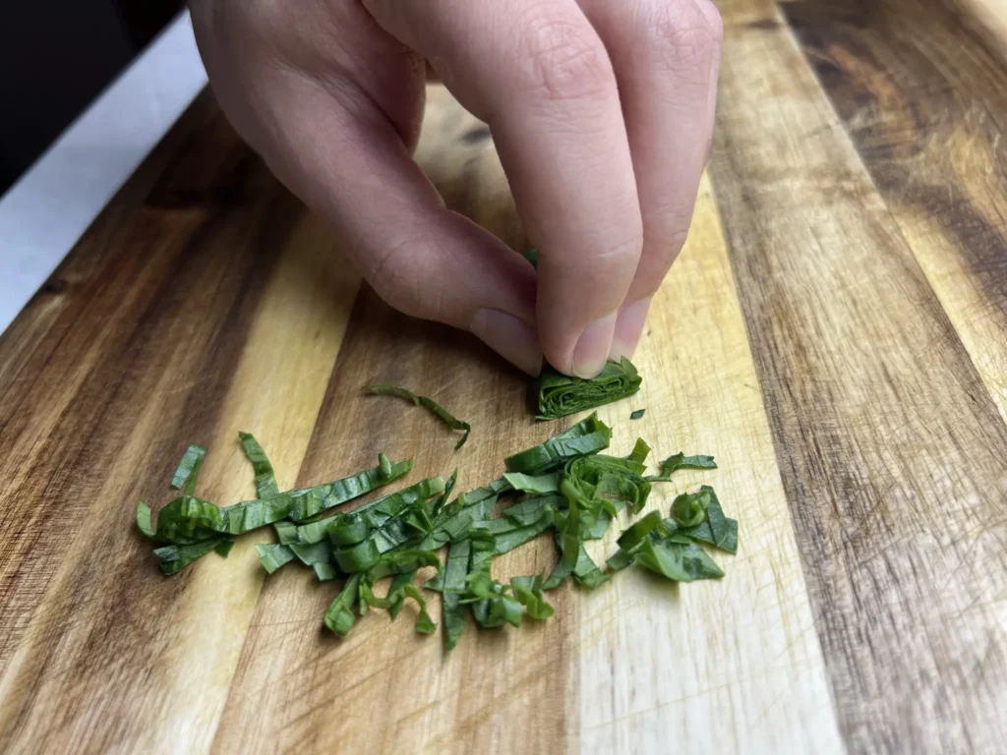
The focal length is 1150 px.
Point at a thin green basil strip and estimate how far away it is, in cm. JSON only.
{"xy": [252, 511], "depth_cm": 20.2}
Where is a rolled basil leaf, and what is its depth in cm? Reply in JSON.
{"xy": [584, 389], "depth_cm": 21.0}
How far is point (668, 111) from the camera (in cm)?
19.1
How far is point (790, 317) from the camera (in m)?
0.224
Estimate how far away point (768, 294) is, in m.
0.229
